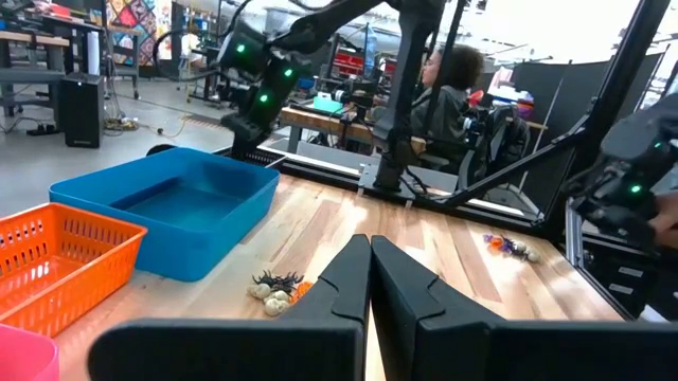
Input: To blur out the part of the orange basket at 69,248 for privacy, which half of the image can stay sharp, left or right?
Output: Right
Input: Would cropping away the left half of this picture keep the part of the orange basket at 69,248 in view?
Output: No
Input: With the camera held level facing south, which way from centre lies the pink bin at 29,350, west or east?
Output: East
